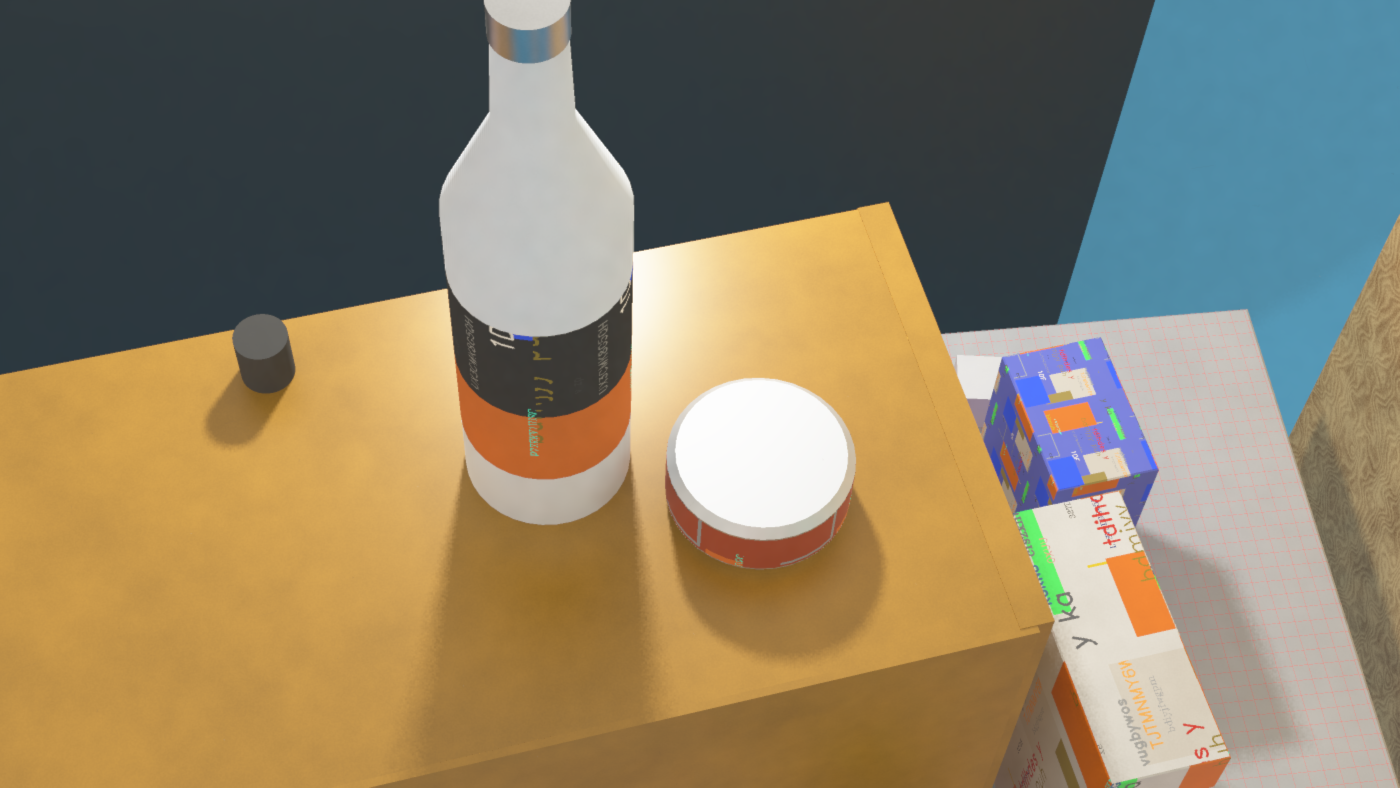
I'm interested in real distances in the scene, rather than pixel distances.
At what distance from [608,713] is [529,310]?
0.638 feet

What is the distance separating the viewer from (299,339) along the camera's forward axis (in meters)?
1.027

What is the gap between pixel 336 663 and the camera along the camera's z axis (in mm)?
935

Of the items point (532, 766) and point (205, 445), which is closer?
point (532, 766)

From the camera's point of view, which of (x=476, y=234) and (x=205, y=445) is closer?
(x=476, y=234)

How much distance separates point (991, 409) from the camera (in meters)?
1.267

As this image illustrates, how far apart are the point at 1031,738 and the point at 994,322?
2.790 ft

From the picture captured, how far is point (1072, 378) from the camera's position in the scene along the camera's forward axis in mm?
1221

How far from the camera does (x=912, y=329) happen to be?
104.3cm

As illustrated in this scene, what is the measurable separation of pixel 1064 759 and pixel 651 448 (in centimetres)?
29.5

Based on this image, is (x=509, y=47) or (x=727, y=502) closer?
(x=509, y=47)

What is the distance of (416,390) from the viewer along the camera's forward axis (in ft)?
3.327

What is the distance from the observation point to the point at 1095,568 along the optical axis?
1.122 meters

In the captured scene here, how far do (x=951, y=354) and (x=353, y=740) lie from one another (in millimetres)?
630

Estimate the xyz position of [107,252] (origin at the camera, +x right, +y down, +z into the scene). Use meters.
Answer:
(-0.478, -0.114, 1.738)

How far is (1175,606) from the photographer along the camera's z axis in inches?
52.60

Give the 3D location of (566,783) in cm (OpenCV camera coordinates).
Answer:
(-5.9, 17.3, 95.6)

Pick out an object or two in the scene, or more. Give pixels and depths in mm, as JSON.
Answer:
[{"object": "box", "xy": [1107, 665], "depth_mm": 1092}, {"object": "cap", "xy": [264, 353], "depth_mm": 988}]
